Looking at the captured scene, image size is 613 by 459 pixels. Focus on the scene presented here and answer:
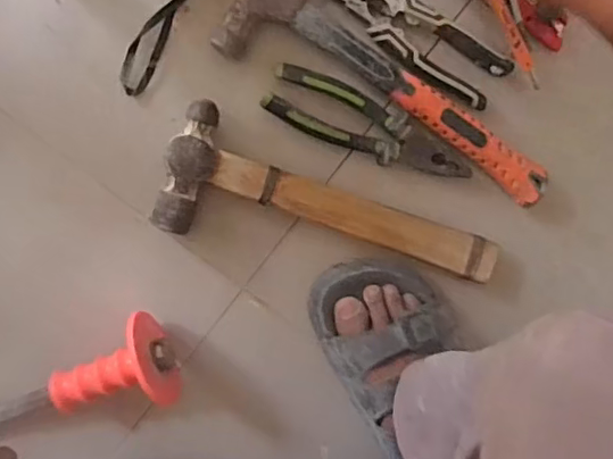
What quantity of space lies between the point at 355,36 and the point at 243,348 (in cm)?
29.0

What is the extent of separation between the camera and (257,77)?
1.762 ft

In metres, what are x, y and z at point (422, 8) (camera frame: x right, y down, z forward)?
(0.099, -0.189, 0.535)

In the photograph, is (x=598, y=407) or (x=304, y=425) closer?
(x=598, y=407)

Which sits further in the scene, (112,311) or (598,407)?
(112,311)

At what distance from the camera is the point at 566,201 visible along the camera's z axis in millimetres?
589

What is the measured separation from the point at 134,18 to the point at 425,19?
246 mm

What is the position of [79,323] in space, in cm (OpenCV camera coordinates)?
(-19.4, 8.0, 54.5)

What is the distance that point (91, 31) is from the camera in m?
0.515

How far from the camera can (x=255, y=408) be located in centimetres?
57.8

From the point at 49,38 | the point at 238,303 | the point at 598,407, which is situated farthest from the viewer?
the point at 238,303

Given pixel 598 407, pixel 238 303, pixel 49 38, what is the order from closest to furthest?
pixel 598 407, pixel 49 38, pixel 238 303

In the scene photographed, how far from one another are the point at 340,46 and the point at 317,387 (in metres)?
0.303

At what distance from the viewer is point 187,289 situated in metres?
0.561

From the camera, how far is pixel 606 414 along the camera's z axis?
153mm

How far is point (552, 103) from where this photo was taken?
0.569 metres

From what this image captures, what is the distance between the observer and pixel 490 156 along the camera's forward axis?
22.00 inches

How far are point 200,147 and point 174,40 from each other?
3.83 inches

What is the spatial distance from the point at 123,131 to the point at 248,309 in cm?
19.0

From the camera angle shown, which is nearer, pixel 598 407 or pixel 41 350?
pixel 598 407

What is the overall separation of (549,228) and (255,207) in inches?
10.75

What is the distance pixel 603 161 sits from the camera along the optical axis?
58.7cm

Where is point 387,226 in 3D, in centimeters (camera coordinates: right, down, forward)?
(7.1, -0.3, 55.7)
